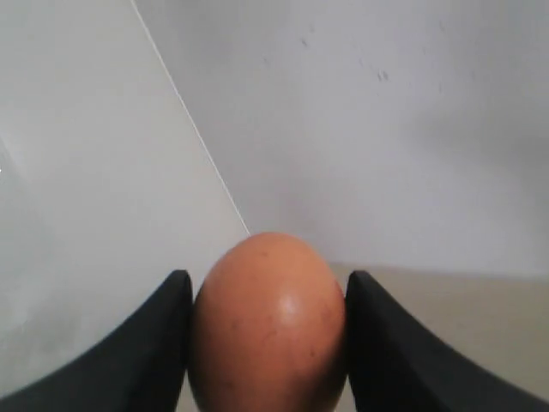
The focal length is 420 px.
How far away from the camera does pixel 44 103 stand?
2.016ft

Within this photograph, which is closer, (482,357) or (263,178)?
(482,357)

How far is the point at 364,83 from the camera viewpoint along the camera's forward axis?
1.786 ft

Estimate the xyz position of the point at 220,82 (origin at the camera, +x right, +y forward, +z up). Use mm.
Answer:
(-93, 752, 187)

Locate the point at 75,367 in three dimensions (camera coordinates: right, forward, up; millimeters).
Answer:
(-33, 72, -30)

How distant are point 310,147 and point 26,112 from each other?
0.417 meters

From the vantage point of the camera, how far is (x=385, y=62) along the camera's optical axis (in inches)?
19.95

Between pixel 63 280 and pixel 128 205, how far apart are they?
148 millimetres

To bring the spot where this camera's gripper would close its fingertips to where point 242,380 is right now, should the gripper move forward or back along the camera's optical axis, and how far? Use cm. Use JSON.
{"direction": "back", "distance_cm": 2.6}

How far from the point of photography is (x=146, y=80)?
736 millimetres

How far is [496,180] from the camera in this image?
492mm

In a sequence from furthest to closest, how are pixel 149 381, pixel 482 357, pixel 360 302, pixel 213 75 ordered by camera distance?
1. pixel 213 75
2. pixel 482 357
3. pixel 360 302
4. pixel 149 381

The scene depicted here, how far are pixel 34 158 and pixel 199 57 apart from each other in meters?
0.319

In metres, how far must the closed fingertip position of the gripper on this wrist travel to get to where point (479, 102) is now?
0.422

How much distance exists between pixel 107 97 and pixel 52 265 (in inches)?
10.70

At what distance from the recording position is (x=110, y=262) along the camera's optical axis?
68.0 centimetres

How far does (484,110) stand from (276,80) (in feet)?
1.006

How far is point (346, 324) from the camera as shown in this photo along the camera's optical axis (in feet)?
0.361

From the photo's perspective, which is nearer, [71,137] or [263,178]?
[71,137]

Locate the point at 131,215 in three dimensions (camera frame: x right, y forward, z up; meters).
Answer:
(-0.237, 0.710, -0.046)

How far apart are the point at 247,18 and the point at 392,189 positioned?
0.328 m

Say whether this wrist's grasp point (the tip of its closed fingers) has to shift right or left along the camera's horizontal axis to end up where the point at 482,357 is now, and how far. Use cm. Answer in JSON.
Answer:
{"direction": "right", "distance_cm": 21.0}

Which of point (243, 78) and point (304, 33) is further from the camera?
point (243, 78)

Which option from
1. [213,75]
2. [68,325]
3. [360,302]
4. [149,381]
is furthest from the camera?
[213,75]

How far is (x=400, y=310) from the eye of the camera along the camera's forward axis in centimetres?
9.4

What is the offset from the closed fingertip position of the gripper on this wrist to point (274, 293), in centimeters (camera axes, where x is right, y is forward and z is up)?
(0.1, -2.1, 0.7)

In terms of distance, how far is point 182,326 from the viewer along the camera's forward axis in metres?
0.101
